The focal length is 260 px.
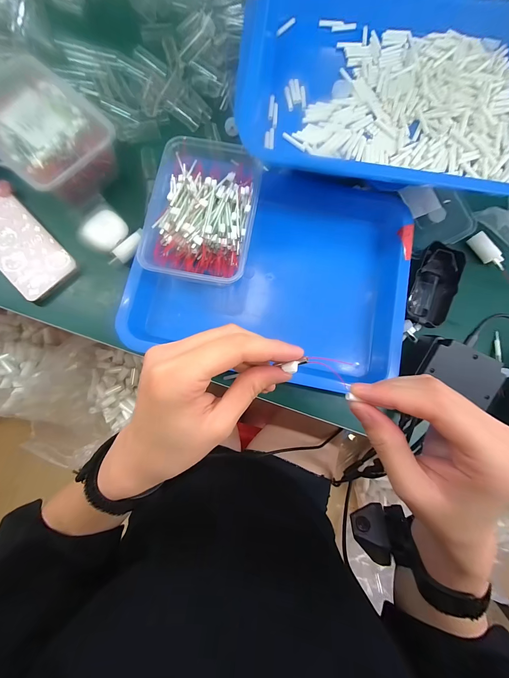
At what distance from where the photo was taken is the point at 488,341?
0.35m

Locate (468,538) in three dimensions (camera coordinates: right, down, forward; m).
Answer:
(0.123, 0.115, 0.150)

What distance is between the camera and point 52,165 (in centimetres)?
31.1

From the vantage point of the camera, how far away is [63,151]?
313 millimetres

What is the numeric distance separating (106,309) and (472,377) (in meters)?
0.44

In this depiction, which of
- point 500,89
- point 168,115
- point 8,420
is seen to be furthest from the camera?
point 8,420

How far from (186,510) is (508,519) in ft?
3.83

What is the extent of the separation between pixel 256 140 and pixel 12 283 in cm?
34.4

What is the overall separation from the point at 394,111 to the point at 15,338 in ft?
3.08

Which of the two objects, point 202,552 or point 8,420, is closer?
point 202,552

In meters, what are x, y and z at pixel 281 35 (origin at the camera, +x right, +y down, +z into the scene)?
(0.033, -0.370, 0.317)

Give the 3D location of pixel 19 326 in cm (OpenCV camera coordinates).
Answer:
(-63.6, -3.3, 70.5)

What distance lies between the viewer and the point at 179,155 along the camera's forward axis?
30.8 centimetres

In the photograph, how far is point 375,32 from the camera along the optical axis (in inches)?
12.68

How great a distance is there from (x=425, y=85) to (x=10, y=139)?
1.631 ft

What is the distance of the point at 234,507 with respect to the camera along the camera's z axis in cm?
41.6

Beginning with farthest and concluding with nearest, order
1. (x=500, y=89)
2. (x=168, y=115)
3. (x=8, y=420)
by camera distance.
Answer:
(x=8, y=420)
(x=168, y=115)
(x=500, y=89)

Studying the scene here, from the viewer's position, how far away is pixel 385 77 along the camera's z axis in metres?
0.31

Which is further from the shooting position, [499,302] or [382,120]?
[499,302]

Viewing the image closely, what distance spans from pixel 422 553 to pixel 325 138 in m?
0.41

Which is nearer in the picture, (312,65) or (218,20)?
(312,65)

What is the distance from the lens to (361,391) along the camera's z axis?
15.5cm

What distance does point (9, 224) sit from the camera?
34.0 centimetres
